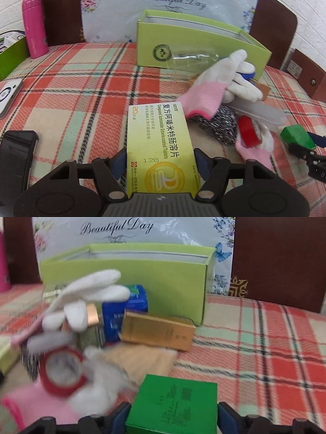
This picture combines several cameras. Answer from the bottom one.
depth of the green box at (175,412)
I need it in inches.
~4.9 in
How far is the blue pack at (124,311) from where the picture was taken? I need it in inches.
~9.4 in
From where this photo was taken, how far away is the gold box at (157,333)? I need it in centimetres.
~24.1 cm
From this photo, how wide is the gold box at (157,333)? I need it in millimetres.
~33 mm
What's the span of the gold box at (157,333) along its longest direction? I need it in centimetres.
~8.1 cm
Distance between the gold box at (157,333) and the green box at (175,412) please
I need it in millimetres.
~130 mm
